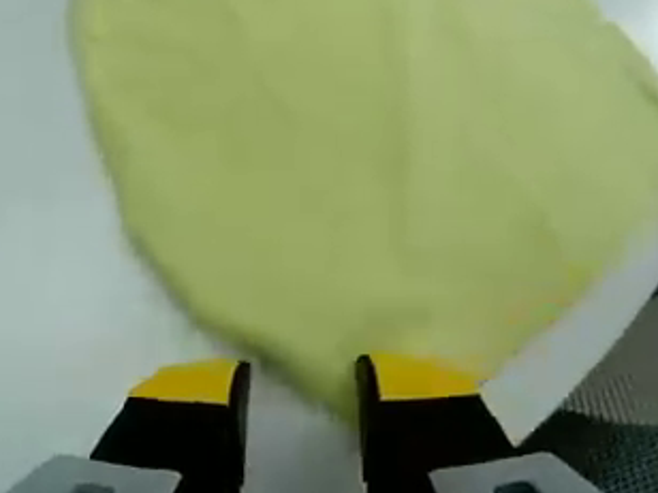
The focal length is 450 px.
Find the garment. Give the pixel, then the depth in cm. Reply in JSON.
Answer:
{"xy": [359, 103], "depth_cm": 17.1}

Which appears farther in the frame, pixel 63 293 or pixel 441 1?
pixel 441 1

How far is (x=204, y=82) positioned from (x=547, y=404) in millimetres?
179

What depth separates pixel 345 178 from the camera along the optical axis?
0.519 ft

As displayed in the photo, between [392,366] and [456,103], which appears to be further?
[456,103]

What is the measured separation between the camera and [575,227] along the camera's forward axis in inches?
7.29

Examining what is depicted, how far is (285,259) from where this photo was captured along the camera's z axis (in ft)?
0.468

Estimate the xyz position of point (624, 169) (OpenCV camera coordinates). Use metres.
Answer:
(0.165, -0.034, 0.212)

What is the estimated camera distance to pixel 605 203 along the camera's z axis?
197mm

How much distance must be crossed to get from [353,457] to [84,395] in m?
0.081

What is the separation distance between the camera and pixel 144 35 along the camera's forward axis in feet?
0.501

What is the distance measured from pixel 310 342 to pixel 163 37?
0.413 ft

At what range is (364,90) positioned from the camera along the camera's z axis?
0.174 meters

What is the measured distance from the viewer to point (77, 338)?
119mm

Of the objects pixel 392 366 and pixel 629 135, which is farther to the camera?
pixel 629 135

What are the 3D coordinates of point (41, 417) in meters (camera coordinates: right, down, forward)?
(-0.082, 0.055, 0.108)

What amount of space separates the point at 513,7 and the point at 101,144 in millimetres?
240

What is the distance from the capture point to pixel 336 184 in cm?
15.6
